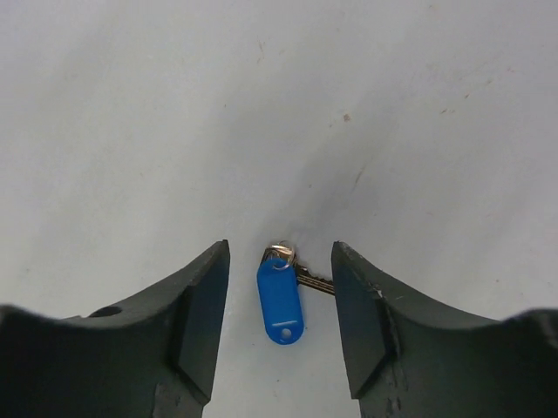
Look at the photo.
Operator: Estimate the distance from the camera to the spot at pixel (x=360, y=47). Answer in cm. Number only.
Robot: 20.9
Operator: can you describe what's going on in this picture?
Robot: a black two-fingered gripper is over a plain, pale surface with a few small marks on it. between its fingers there's a small object with a flat blue part that has a hole at one end, plus some metal parts, one of which sticks out toward the right finger.
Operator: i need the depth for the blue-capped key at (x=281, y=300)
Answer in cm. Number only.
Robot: 19.0
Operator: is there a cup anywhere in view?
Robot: no, there's no cup
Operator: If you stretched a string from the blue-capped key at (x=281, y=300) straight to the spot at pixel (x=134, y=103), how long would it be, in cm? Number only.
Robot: 15.4
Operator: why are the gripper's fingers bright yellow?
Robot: they aren't, they're black
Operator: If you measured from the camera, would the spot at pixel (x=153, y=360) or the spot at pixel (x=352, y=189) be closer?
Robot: spot at pixel (x=153, y=360)
